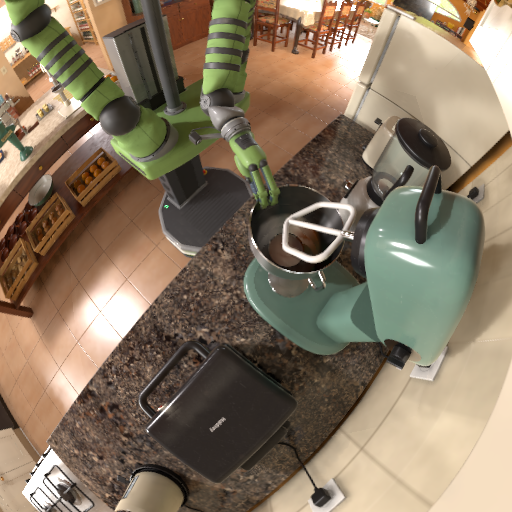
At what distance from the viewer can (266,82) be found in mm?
2302

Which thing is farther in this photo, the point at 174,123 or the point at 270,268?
the point at 174,123

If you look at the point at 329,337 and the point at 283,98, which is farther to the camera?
the point at 283,98

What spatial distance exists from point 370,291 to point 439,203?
0.124 metres

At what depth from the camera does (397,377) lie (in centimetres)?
46.8

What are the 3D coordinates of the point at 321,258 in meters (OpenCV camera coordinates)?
(0.083, 0.003, 0.293)

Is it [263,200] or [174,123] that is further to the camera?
[174,123]

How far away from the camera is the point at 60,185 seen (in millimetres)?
1516

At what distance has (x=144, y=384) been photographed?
0.528m

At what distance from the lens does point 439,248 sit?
0.151m

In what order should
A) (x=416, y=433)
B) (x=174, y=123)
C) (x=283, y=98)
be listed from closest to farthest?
1. (x=416, y=433)
2. (x=174, y=123)
3. (x=283, y=98)

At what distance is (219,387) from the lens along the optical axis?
1.431 ft

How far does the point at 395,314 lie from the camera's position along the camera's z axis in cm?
23.3

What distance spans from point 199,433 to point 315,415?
0.311 m

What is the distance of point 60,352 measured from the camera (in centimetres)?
130.2

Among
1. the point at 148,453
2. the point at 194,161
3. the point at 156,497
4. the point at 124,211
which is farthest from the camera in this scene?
the point at 124,211

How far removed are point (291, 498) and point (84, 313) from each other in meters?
1.746

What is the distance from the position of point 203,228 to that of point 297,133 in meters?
1.375

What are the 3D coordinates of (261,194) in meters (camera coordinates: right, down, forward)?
(0.011, -0.120, 0.451)

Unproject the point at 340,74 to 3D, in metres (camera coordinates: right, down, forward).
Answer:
(1.199, -2.575, 2.509)

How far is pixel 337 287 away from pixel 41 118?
188.5cm

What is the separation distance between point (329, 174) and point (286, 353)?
0.593 m

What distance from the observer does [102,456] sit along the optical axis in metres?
0.431
